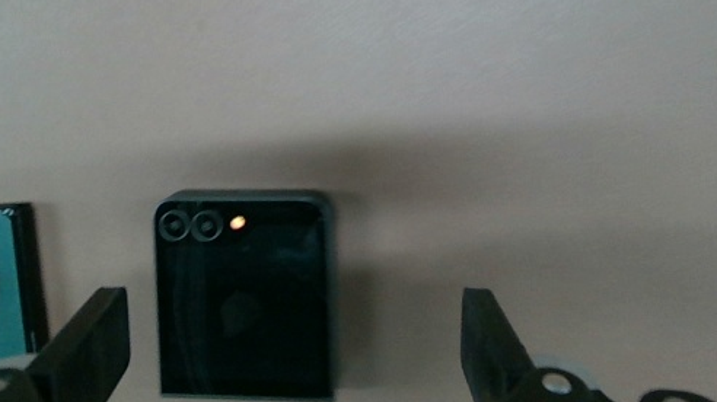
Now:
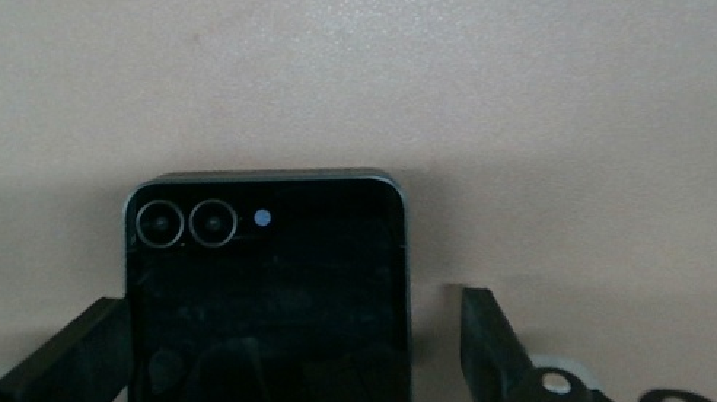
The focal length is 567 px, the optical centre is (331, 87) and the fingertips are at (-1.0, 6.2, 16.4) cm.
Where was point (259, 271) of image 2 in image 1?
[238, 255]
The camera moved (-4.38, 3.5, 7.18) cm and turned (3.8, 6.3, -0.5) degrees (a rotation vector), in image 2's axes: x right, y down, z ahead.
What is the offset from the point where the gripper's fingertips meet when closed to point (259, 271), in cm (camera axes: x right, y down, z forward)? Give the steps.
Match in image 1: (238, 255)
Lens distortion: small
Corrected for the turn = (238, 255) rotated by (-3.8, -6.3, 0.5) degrees = (168, 301)
Shift in x = 168 − 259 = -91 px
Pixels from centre = 168 − 331 = -163 px
Depth = (focal length × move right − pixels from centre × move ahead) ÷ shift = (567 × (-4.38) − (-163) × 7.18) ÷ (-91) = (-2483.46 − (-1170.34)) ÷ (-91) = -1313.12 ÷ (-91) = 14.4 cm
Right of the camera = (x − centre x) × depth ÷ focal length = (259 − 331) × 14.4 ÷ 567 = -1.8 cm
Down from the camera = (y − centre y) × depth ÷ focal length = (271 − 87) × 14.4 ÷ 567 = 4.7 cm
From the fingertips = (right, down, depth) − fingertips = (-1.8, 4.7, 14.4) − (-1.0, 6.2, 16.4) = (-0.8, -1.5, -2.0) cm
Between the fingers? maybe
